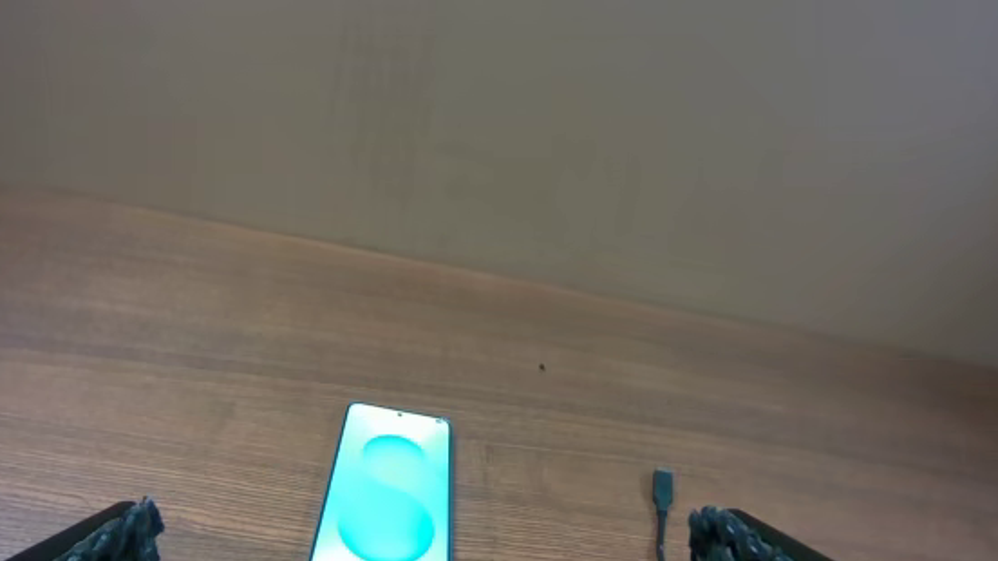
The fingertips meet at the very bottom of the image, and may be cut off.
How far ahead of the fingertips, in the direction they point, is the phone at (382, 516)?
0.162 meters.

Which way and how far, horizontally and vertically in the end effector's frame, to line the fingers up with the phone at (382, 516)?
0.028 meters to the left, then 0.153 meters down.

